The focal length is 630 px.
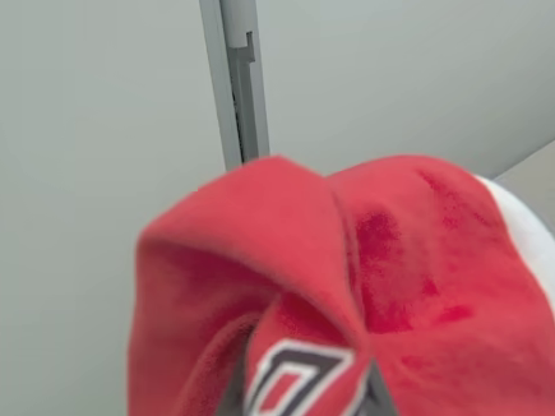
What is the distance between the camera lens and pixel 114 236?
677mm

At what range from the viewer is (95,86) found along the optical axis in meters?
0.615

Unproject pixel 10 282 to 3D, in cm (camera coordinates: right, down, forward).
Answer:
(-25.7, 7.3, 61.5)

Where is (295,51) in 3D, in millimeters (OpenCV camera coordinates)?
(23, -188, 774)

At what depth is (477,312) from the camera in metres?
0.107

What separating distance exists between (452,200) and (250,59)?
641mm

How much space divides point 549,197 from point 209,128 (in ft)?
1.227

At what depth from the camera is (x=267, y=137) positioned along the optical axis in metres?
0.786

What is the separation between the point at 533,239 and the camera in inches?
4.79

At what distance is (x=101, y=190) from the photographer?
0.654 meters

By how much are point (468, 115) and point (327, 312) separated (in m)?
1.060

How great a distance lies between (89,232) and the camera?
65.7 cm

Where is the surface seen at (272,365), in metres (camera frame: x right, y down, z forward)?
(-0.001, 0.019, 0.076)

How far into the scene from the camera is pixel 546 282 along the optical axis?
0.380 ft

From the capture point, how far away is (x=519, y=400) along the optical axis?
0.326 feet

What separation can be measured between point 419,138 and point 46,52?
0.602 metres

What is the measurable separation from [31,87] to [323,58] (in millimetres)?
368
